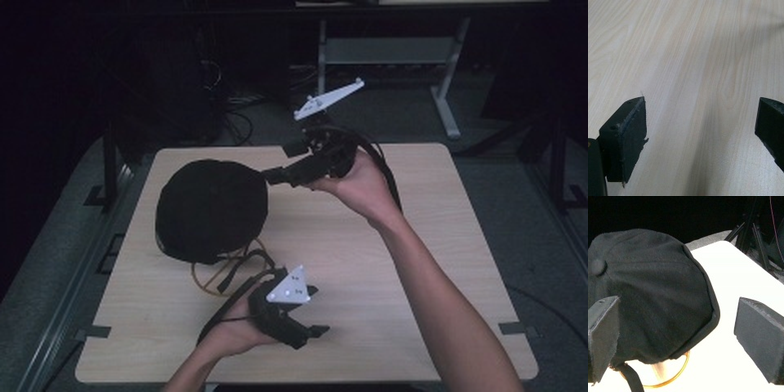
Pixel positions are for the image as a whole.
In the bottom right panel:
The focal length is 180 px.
The gold stand at <670, 380> and the cap at <650, 287> are 23.4 cm apart.
The straight-line distance between the spot at pixel <766, 274> and the spot at pixel <625, 358> is 44.7 cm.
Seen from the camera, the cap at <650, 287> lies at a depth of 16.4 cm.
The camera's distance to the gold stand at <670, 380> comes out to 32.8 cm.
Seen from the camera, the spot at pixel <625, 358> lies at a depth of 19.1 cm.
In the depth comparison of the spot at pixel <697, 225> and the spot at pixel <608, 334>, the closer one is the spot at pixel <608, 334>.
The distance from the camera to the spot at pixel <755, 205> is 121.0 cm.
